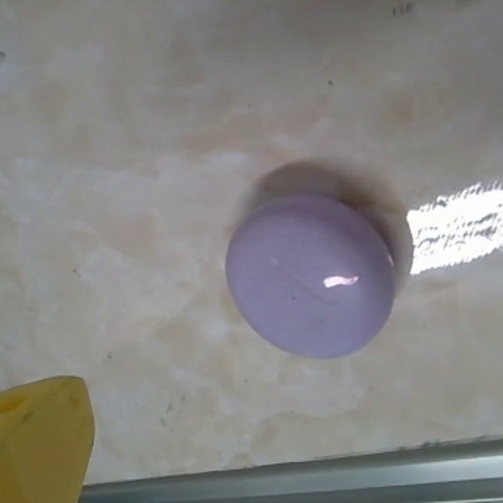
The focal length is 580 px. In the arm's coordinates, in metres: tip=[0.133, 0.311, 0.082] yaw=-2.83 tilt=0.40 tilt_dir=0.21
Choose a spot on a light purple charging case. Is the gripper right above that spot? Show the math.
Light purple charging case: pixel (311, 274)
Where the gripper would land: (420, 215)
Offset right in the picture ≈ -0.023 m
Offset up in the picture ≈ -0.014 m
Picture right, in the arm's axes = (cos(yaw), sin(yaw)) = (cos(-2.83), sin(-2.83)) = (-0.952, -0.307)
Picture up, in the arm's axes = (-sin(yaw), cos(yaw)) = (0.307, -0.952)
Move = offset right * picture right + offset up * picture up = -0.023 * (-0.952, -0.307) + (-0.014) * (0.307, -0.952) = (0.018, 0.020) m
New position = tip + move = (0.133, 0.311) + (0.018, 0.020) = (0.151, 0.331) m
Length of the move = sqrt(0.018^2 + 0.020^2) = 0.027 m
Lined up (within 0.02 m)? 0.027 >= 0.02, so no
